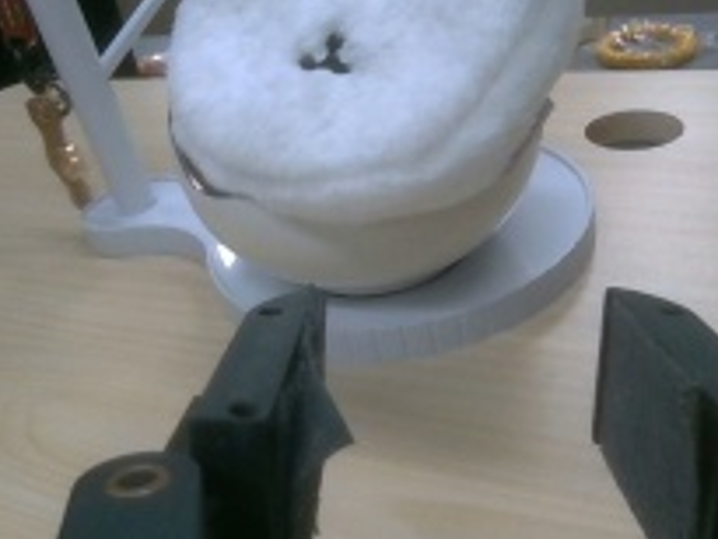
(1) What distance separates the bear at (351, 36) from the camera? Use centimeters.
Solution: Roughly 22.8 cm.
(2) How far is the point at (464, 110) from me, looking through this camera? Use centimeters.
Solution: Roughly 19.3 cm.
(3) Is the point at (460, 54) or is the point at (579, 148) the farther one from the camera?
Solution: The point at (579, 148).
